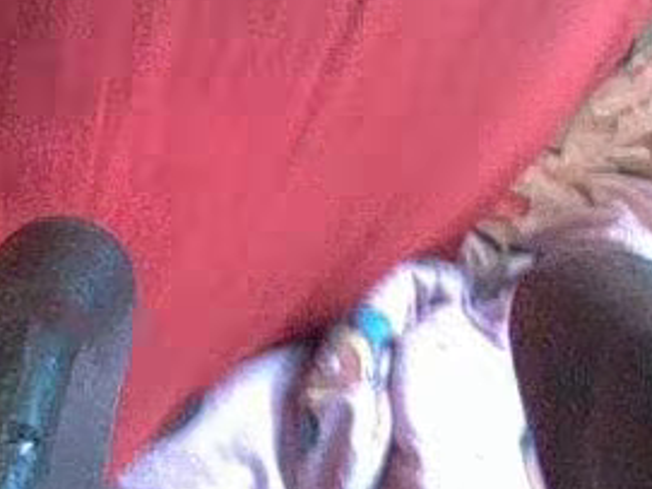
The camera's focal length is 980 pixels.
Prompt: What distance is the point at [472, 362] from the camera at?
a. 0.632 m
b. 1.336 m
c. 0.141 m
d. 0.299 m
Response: a

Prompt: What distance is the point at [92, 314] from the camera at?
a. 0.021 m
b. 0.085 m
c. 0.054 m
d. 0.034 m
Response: b

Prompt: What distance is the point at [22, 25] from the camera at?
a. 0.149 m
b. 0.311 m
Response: a

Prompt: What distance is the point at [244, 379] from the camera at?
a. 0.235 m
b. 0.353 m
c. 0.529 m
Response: c

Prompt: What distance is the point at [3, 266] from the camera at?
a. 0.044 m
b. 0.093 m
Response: b

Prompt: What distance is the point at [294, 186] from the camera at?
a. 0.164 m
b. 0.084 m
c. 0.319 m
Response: c

